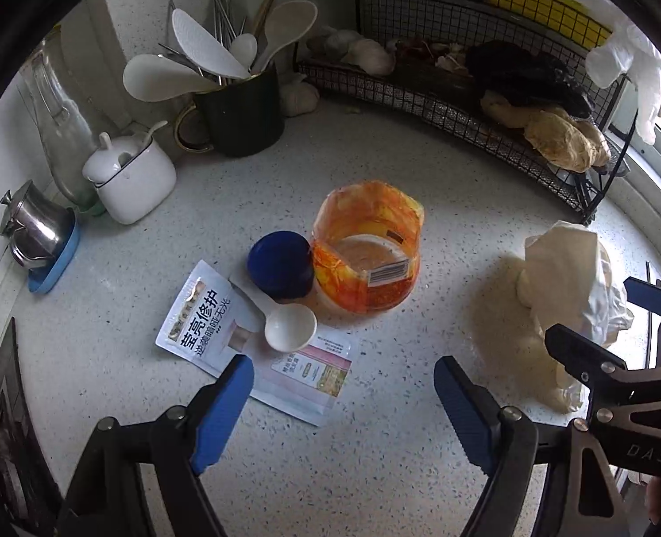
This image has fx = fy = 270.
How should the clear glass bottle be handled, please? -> Grip it gently but securely around the body and keep it upright, since glass can break.
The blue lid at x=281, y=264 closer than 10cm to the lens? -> no
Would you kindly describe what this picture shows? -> Two black grippers with blue pads reach over a speckled kitchen counter holding an orange container, a small blue object, a white spoon on a printed sachet, a mug of utensils and a wire rack.
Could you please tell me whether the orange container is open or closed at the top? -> Open at the top
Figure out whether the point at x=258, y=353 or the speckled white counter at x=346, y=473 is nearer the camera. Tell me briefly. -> The speckled white counter is in front.
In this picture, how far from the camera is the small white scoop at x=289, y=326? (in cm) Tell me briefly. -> Estimated at 16.4cm.
